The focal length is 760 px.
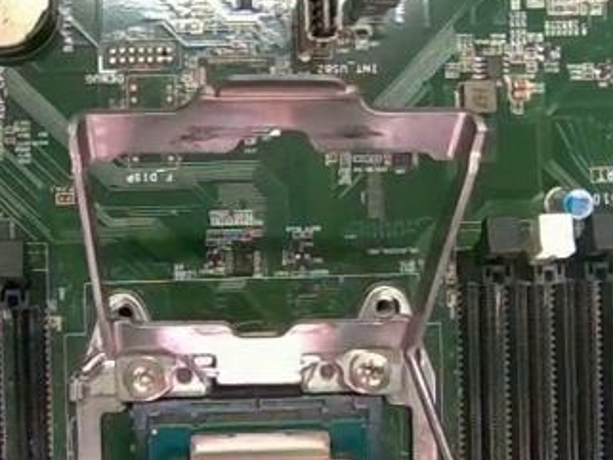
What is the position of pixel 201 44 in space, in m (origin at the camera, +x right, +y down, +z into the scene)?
(-0.023, -0.040, 0.160)

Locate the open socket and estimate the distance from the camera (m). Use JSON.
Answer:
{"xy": [260, 417], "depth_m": 0.156}

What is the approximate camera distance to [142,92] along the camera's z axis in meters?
0.159

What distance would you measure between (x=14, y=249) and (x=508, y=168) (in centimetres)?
10.5

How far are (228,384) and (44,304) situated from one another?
42 mm

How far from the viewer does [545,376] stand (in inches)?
6.54

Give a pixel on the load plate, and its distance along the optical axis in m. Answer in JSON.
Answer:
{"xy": [279, 109], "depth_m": 0.160}

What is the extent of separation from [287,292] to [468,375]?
0.139ft

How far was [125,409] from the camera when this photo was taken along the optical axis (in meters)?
0.156

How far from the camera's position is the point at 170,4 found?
16.0cm

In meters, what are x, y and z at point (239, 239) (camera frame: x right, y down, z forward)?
(-0.014, 0.002, 0.161)

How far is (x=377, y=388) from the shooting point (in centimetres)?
15.9

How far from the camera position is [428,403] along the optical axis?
0.161 meters

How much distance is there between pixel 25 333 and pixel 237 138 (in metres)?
0.061

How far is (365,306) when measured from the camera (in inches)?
6.45

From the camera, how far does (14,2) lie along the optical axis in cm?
15.0
